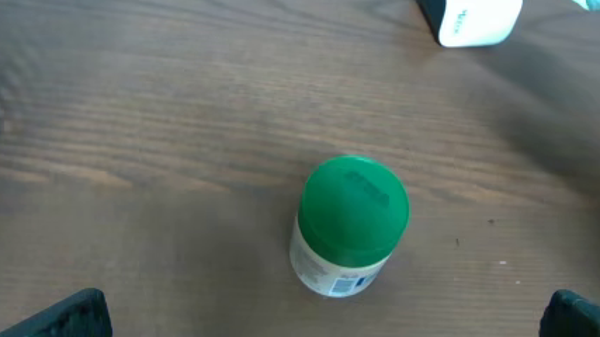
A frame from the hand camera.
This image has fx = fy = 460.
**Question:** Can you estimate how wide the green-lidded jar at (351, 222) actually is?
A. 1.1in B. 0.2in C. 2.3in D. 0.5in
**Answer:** C.

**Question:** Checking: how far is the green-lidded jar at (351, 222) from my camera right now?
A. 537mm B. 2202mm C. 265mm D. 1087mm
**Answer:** C.

